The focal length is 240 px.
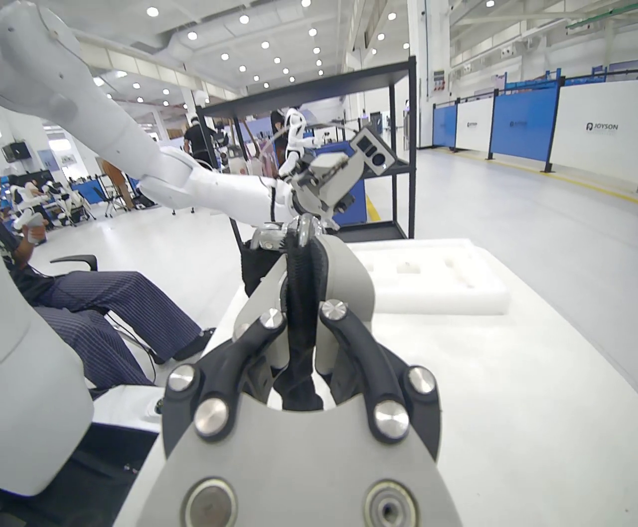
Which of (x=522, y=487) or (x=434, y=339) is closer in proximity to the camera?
(x=522, y=487)

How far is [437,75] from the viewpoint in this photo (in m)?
3.578

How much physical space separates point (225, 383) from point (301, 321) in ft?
0.162

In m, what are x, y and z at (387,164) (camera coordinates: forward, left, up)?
(0.321, -0.112, 0.129)

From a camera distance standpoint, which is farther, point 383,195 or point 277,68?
point 277,68

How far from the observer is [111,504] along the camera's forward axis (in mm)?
461

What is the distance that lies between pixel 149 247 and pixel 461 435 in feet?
11.301

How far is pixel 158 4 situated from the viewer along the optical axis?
3820 mm

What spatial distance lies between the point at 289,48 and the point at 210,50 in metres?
1.932

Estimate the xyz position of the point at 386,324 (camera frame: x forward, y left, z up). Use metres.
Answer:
(0.404, -0.137, -0.113)

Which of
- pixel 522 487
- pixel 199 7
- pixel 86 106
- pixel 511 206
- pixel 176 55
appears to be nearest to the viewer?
pixel 522 487

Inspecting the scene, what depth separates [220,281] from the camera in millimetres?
2008

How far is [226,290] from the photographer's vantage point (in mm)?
1868

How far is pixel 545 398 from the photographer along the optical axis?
250 millimetres

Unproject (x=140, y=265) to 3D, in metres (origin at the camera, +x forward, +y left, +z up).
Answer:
(2.517, 1.743, -0.069)

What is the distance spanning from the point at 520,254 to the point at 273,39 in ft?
22.741

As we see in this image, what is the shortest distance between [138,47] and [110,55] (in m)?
0.771

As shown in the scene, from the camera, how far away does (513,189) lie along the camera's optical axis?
2.631m

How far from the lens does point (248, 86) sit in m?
5.981

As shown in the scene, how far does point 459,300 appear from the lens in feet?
1.254

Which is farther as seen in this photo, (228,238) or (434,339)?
(228,238)

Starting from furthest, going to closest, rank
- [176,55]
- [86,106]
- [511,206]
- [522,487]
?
[176,55] → [511,206] → [86,106] → [522,487]

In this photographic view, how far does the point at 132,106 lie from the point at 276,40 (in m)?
3.806
